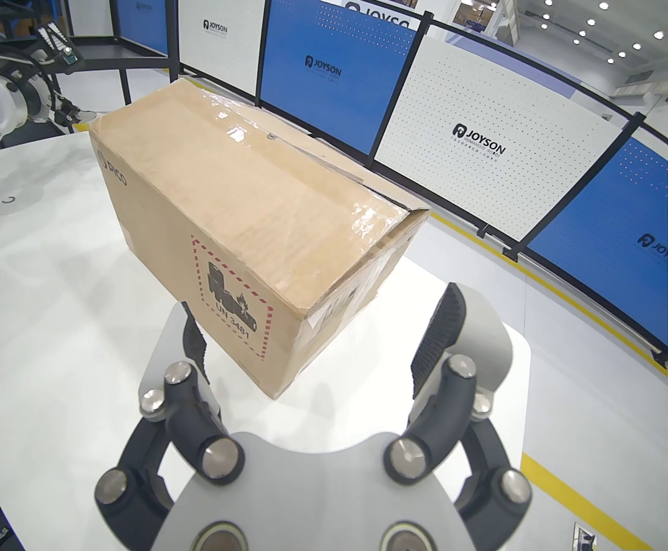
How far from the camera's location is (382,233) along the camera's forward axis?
0.611 feet

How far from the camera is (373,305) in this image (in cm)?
39.8

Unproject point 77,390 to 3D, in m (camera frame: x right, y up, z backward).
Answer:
(-0.239, -0.105, -0.240)

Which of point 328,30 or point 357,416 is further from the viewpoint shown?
point 328,30

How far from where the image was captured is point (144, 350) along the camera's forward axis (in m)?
0.278

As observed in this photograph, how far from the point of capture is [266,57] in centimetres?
230.2

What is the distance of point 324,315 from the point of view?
0.200 m

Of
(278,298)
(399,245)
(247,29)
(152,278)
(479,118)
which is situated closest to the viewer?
(278,298)

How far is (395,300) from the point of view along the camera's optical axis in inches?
16.35

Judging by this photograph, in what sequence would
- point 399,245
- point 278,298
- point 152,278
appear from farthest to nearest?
point 152,278
point 399,245
point 278,298

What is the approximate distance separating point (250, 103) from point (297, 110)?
0.595 metres

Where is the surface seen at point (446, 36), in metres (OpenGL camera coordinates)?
(0.888, 1.750, -1.610)

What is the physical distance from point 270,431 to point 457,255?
190.7 centimetres

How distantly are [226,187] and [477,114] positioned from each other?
7.618ft

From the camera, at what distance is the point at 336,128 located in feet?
7.782

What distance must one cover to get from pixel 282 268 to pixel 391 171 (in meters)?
2.469

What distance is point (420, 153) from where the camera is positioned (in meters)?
2.115

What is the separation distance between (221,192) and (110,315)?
0.220 metres

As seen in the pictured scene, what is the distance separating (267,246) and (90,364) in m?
0.242

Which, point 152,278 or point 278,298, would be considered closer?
point 278,298

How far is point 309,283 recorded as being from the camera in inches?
6.56

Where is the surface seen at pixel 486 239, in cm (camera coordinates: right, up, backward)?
(140.6, 36.0, -210.4)

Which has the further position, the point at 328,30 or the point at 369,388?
the point at 328,30
